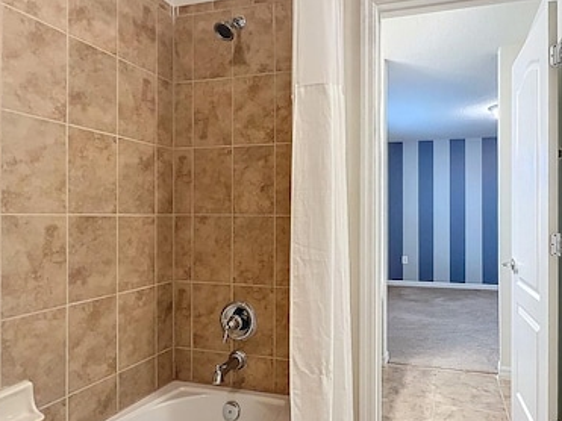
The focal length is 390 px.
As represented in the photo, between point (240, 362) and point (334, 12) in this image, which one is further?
point (240, 362)

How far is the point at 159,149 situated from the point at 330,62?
0.88 m

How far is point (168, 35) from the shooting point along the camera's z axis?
1.94 metres

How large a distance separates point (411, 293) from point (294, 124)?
5186mm

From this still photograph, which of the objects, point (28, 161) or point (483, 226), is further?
point (483, 226)

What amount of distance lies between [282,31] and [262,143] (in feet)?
1.60

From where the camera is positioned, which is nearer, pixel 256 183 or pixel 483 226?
pixel 256 183

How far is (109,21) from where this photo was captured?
5.40ft

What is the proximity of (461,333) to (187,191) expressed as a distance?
3.32 meters

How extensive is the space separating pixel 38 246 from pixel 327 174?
0.96m

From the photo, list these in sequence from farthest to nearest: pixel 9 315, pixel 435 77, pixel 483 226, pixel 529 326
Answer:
pixel 483 226 > pixel 435 77 > pixel 529 326 > pixel 9 315

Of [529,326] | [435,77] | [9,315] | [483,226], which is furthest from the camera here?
[483,226]

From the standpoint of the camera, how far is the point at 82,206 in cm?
154

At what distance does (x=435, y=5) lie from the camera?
1485mm

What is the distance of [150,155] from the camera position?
182 cm

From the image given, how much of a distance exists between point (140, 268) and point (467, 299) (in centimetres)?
500

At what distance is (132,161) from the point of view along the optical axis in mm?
1729

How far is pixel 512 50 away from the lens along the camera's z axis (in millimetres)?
2693

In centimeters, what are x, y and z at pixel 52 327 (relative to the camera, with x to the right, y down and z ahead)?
(-73, 39, 143)

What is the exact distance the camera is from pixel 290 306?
61.7 inches

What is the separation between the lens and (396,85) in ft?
12.3

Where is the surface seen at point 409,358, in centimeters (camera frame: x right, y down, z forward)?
(114, 130, 329)

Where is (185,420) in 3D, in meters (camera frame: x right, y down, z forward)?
(-0.39, 0.90, 1.76)
